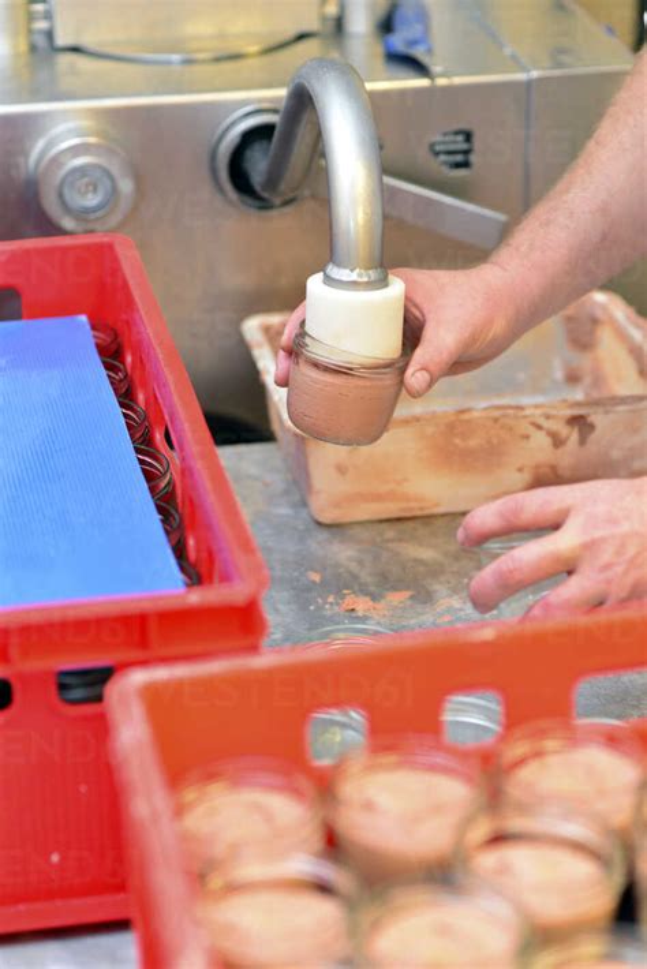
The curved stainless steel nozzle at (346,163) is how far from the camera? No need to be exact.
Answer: 162 cm.
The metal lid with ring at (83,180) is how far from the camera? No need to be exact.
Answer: 223 cm.
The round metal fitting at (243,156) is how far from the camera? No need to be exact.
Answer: 226 cm.
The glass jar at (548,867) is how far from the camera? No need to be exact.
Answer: 134 cm.
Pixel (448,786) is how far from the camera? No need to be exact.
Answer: 139 cm.
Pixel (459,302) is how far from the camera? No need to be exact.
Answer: 189 cm.
